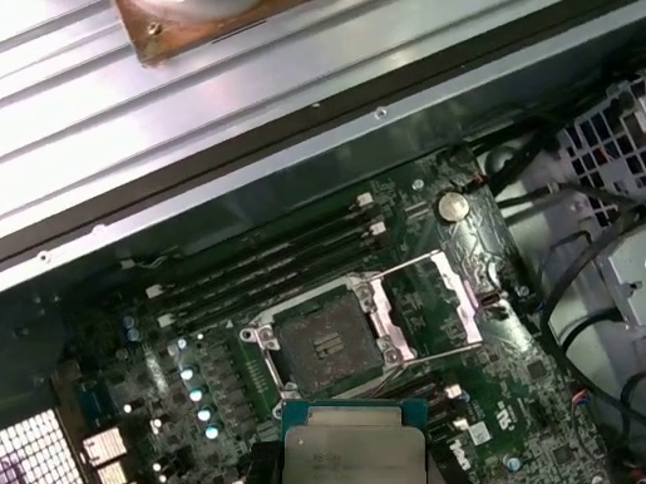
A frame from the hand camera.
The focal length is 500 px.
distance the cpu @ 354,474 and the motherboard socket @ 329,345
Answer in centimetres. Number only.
18.3

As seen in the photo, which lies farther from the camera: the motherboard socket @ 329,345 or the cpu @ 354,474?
motherboard socket

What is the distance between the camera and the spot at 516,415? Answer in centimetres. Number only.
32.6

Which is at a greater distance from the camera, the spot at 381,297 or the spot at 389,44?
spot at 389,44

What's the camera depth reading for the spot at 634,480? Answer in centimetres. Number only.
31.8

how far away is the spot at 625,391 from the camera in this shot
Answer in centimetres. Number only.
31.7

